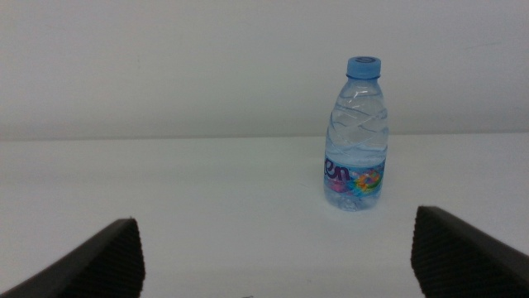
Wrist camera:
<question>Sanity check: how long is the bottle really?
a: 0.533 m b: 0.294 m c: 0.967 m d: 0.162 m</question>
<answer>d</answer>
